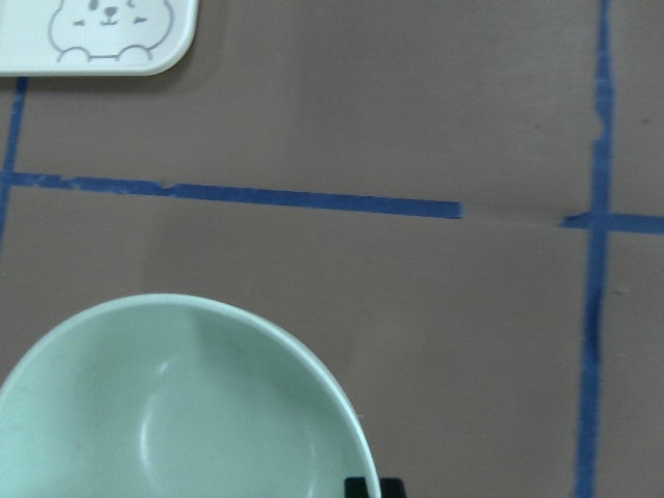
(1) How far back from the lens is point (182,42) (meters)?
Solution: 0.322
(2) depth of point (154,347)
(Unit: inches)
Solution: 7.4
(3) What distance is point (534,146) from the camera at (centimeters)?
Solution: 27.3
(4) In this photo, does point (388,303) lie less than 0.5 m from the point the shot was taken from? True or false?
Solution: True.
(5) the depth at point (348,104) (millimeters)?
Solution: 301
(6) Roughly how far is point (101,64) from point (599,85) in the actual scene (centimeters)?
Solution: 32.6
